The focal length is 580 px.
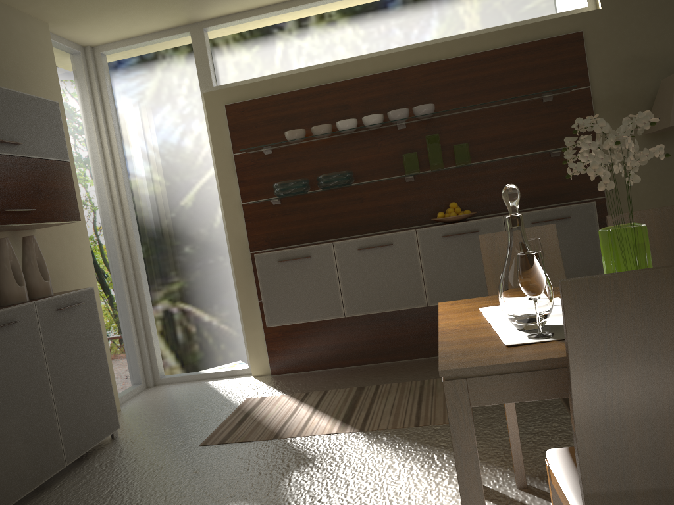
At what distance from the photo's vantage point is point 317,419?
3602 millimetres

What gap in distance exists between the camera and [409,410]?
11.4 ft

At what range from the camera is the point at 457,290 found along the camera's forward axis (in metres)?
4.19

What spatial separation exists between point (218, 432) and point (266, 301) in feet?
3.63

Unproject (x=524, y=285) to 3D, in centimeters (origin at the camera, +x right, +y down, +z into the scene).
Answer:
(51, 9, 157)

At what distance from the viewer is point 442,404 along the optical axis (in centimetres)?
351

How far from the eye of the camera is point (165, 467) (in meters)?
3.23

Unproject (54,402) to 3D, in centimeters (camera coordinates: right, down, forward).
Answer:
(-161, 86, 334)

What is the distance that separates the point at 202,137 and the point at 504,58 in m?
2.50

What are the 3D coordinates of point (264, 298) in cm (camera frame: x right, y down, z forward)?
(-55, 35, 444)

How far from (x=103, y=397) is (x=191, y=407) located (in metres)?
0.72

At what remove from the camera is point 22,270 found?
341 centimetres

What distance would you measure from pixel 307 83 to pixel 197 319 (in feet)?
7.25

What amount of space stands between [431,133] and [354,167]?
643 mm

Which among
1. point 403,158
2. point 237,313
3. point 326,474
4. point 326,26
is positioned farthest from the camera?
point 237,313

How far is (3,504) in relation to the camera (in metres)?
2.87

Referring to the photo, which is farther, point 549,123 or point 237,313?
point 237,313

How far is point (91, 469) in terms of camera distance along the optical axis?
3.39 metres

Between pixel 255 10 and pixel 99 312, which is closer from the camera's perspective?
pixel 99 312

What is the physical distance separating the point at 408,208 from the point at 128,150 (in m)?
2.49

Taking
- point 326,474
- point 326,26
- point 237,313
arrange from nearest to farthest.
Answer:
point 326,474, point 326,26, point 237,313

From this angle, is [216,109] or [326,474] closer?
[326,474]

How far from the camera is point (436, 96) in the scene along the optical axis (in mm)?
4430
